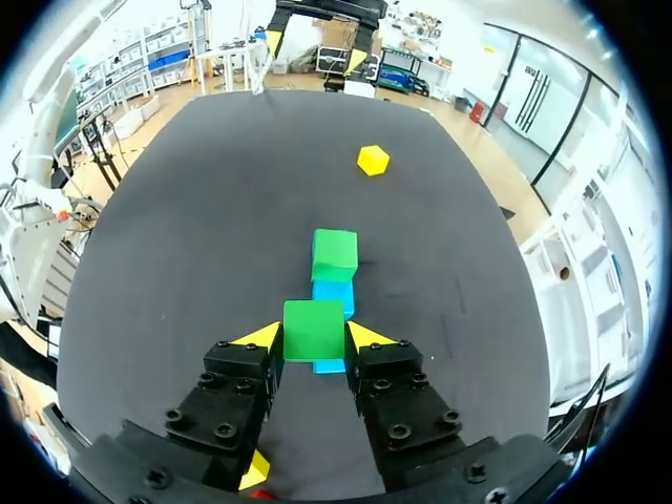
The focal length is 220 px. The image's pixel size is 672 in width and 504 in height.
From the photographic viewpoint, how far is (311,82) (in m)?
2.752

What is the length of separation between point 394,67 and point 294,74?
5.817 feet

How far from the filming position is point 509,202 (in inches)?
67.40

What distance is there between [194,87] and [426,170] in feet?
13.457

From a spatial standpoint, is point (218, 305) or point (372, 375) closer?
point (372, 375)

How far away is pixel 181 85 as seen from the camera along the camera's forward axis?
2.744 m

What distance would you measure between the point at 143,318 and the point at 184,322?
0.051m

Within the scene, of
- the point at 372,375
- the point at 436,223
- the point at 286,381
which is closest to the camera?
the point at 372,375

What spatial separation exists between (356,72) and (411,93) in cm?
195.8

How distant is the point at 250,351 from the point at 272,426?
0.118 metres

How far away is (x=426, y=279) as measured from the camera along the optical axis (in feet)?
0.712

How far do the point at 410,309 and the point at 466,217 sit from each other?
18.8 centimetres

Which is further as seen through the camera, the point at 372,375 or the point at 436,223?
the point at 436,223

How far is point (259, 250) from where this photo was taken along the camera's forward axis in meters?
0.215

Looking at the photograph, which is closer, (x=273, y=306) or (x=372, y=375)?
(x=372, y=375)

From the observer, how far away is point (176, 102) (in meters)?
2.240

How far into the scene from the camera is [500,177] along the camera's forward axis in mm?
1951

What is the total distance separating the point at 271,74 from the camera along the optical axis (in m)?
2.971

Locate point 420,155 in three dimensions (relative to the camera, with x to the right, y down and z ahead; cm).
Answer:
(18.2, -16.2, 35.5)

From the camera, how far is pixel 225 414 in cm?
4.6

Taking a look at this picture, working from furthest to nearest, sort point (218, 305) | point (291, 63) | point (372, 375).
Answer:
point (291, 63) → point (218, 305) → point (372, 375)

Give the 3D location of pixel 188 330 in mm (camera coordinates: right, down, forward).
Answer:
(-118, 77, 162)

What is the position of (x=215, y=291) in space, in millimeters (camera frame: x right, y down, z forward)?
(-97, 44, 186)
